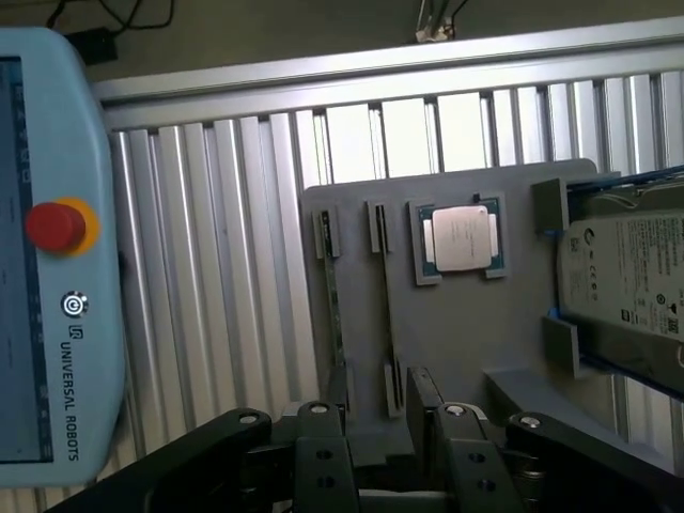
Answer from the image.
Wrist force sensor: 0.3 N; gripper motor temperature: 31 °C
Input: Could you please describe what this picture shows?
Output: A black robot gripper reaches over a grey fixture holding computer parts on a ribbed metal surface, with a light blue control tablet at the left.
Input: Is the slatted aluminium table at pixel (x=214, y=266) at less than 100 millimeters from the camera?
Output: no
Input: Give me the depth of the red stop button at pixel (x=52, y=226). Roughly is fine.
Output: 245 millimeters
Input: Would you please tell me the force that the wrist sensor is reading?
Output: The wrist force sensor reads 0.3 N.
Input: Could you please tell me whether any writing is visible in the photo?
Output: Yes, there is.
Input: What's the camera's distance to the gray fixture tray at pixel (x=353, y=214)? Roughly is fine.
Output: 296 millimeters
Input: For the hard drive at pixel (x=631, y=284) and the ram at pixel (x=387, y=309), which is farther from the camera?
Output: the ram
